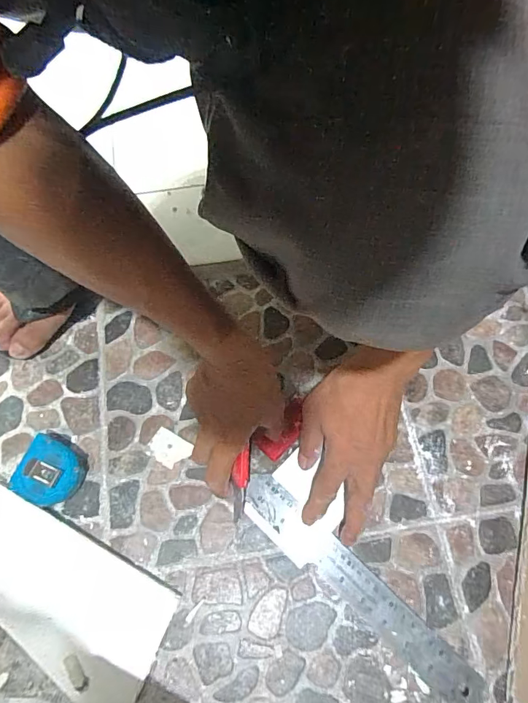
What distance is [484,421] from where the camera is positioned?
1.531 ft

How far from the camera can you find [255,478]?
17.08 inches

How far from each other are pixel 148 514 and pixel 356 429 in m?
0.232

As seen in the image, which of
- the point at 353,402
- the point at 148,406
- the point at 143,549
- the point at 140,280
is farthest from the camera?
the point at 148,406

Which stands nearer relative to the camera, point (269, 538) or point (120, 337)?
point (269, 538)

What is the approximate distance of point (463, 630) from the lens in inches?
15.44

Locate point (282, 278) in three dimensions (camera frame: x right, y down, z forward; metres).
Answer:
(0.009, -0.035, 0.201)

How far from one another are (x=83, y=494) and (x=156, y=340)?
18.4cm

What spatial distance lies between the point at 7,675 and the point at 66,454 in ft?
0.642

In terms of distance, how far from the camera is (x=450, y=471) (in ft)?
1.467

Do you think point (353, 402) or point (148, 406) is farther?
point (148, 406)

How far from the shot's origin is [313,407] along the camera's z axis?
0.392 metres

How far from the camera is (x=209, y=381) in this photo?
1.242 ft

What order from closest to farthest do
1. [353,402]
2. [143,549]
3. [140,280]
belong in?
[140,280] < [353,402] < [143,549]

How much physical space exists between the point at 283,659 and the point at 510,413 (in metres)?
0.342

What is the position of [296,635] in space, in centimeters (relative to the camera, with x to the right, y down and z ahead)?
(3.0, 26.5, 39.2)

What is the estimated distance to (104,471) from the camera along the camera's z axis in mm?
448

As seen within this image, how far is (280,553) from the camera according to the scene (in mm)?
417

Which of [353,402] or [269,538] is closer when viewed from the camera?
[353,402]

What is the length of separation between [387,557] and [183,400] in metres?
0.266

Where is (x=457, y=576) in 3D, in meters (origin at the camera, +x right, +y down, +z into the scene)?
(0.189, 0.219, 0.411)

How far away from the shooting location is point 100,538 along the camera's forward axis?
424mm

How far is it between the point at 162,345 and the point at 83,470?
160 mm
